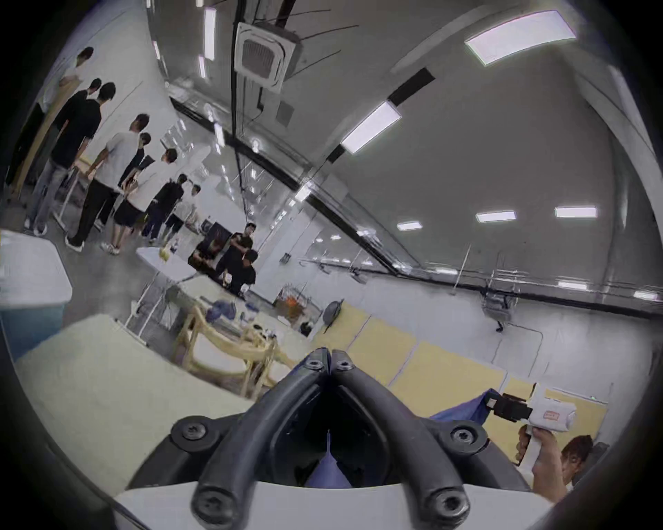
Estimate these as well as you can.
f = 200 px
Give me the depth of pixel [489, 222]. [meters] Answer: 4.32 meters
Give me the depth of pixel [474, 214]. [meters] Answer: 4.49 meters
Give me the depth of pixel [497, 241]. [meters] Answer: 4.58 meters
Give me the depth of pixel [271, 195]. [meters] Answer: 7.20 meters
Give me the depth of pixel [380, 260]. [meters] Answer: 7.49 meters
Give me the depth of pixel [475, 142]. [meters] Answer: 2.82 meters
